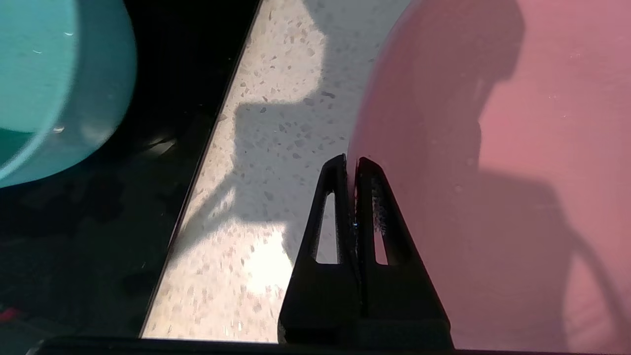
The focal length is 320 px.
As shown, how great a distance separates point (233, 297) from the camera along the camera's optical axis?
165mm

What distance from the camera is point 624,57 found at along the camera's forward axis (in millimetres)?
151

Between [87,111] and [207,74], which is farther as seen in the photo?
[207,74]

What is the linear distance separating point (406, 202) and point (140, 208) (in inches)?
5.20

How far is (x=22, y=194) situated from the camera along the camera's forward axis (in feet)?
0.502

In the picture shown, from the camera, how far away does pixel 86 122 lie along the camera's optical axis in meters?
0.115

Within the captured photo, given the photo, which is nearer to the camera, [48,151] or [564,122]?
[48,151]

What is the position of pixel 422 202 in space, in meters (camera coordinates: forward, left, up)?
(0.166, -0.056, -0.011)

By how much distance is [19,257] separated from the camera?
0.157 m

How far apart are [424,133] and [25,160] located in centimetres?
16.1

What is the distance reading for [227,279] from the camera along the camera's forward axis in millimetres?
164

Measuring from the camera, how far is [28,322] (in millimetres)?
162

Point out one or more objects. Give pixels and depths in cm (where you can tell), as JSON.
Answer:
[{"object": "teal bowl", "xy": [44, 73]}, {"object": "pink plate", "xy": [517, 172], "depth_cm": 16.9}]

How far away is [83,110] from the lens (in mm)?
110

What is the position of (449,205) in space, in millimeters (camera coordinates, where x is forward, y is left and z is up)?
(169, -72, -13)

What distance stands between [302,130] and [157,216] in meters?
0.082

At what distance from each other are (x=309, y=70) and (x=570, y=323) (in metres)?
0.197
